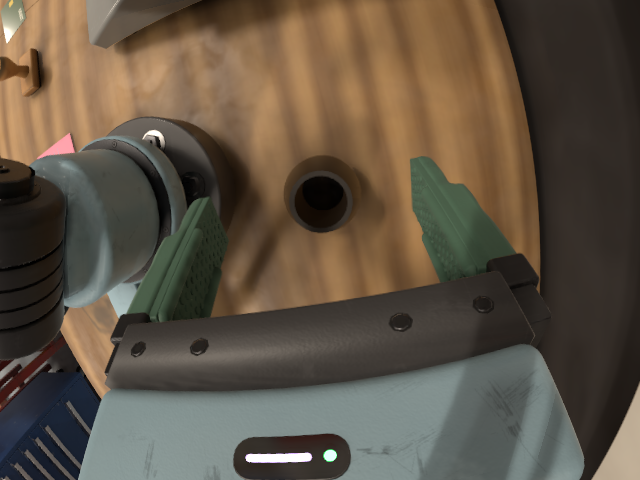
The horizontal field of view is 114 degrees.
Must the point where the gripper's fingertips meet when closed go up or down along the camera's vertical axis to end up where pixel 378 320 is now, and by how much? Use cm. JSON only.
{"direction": "down", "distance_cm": 3.5}

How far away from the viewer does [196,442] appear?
0.151 feet

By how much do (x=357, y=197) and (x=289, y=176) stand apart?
6.0 centimetres

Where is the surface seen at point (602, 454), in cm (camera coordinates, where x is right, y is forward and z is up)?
(30.7, 19.6, -23.3)

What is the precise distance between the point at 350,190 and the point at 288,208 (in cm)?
5.3

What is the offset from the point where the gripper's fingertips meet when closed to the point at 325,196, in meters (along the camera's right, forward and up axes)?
(0.009, 0.156, 0.023)

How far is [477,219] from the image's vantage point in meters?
0.095

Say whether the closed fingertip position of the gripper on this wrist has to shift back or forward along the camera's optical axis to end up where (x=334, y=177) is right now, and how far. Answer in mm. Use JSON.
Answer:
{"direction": "forward", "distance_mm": 81}

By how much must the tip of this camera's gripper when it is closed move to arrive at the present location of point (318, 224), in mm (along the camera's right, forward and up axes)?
(2, 103, -6)

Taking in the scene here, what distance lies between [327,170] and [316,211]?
0.073 metres

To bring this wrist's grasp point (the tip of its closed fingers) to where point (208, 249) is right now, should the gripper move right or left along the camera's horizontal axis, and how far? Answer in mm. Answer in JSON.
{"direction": "left", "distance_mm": 46}

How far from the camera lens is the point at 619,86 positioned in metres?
0.142

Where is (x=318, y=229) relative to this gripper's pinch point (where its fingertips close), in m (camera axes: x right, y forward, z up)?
(0.002, 0.093, -0.011)

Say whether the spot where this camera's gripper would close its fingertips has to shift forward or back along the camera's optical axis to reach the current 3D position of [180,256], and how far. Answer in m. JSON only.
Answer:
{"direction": "back", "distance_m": 0.040}

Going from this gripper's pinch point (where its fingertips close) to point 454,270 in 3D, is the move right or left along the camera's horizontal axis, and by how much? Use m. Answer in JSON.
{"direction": "right", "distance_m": 0.048}

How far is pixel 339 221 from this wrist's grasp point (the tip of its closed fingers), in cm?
9.2

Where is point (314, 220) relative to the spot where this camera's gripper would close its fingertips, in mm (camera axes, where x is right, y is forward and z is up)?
(-1, 114, -2)

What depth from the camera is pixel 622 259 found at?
185 millimetres

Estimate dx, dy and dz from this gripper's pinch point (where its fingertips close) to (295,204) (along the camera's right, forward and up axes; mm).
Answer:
(-15, 94, 9)

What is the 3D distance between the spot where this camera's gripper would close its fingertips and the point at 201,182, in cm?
14.8
